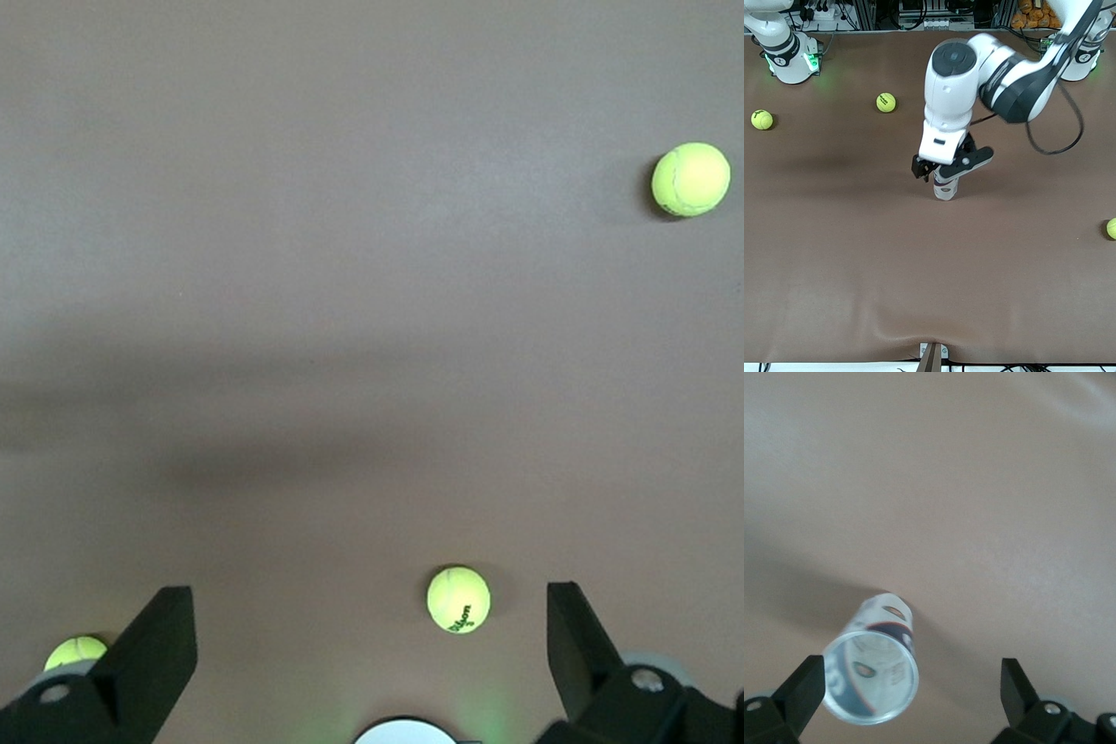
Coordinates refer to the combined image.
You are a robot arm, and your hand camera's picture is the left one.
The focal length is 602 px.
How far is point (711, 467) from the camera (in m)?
0.648
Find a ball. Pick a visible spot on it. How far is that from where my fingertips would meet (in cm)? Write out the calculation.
Where the fingertips would meet: pixel (372, 592), depth ≈ 16.4 cm
Ball: pixel (457, 599), depth ≈ 63.9 cm
Forward = object depth − fingertip depth = 63.9 − 16.4 = 47.5 cm
Right of the fingertips ≈ 6.0 cm
Down from the fingertips ≈ 18.0 cm
Total distance = √(forward² + right² + down²) = √(47.5² + 6.0² + 18.0²) = 51.1 cm
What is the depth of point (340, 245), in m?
0.613
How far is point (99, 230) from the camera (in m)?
0.617
